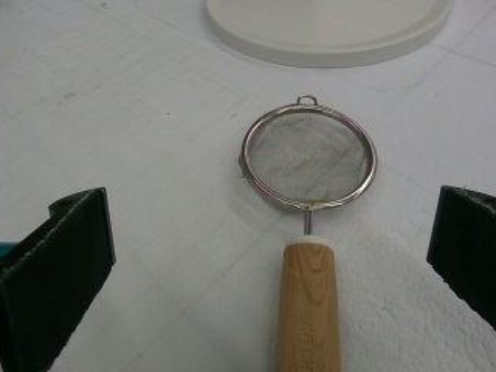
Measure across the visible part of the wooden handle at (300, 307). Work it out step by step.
Physical size ≈ 2.2 cm
Edges: (279, 307), (337, 307)
Size in the image = 337 - 279 = 58 px
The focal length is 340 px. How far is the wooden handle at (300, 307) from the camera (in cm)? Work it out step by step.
Depth = focal length × physical size / size in the image = 340 × 2.2 / 58 = 12.9 cm
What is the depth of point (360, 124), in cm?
20.2
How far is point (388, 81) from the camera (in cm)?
22.4
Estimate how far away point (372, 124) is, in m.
0.20
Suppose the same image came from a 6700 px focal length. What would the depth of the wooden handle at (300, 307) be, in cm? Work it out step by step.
Depth = focal length × physical size / size in the image = 6700 × 2.2 / 58 = 254.1 cm
